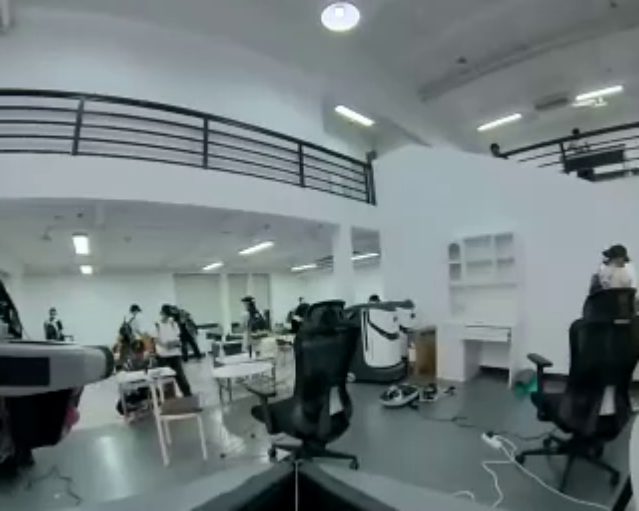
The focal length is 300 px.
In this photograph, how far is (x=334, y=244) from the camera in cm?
483.9

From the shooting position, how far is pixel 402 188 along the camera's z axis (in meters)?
4.95

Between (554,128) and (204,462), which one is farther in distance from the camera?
(554,128)

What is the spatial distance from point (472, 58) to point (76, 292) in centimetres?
1010.0

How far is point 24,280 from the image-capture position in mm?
5229

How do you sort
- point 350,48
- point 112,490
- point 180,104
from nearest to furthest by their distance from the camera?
point 112,490 → point 180,104 → point 350,48

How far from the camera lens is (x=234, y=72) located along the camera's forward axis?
4.45 meters

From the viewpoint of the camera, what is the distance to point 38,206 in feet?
8.50

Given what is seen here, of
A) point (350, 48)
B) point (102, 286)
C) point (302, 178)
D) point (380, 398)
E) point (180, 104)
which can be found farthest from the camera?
point (102, 286)

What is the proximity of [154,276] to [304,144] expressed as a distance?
4734 millimetres

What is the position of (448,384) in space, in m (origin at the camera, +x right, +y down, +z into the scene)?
(1.642, 1.555, 3.398)

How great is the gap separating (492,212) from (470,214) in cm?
30.7

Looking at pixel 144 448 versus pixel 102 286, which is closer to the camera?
pixel 144 448

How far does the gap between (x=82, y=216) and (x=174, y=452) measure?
304.1cm

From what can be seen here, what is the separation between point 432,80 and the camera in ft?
21.02

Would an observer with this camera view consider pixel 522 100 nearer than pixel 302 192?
No

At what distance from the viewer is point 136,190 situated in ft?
9.98

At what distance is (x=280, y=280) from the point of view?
7.06 m

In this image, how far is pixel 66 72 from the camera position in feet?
9.67

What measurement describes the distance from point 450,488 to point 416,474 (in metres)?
0.25

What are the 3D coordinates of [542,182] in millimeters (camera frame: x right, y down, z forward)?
(2774, -1009, 3403)

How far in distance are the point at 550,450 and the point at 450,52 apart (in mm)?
6771

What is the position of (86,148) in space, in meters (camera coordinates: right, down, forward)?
(-2.538, -1.304, 2.848)
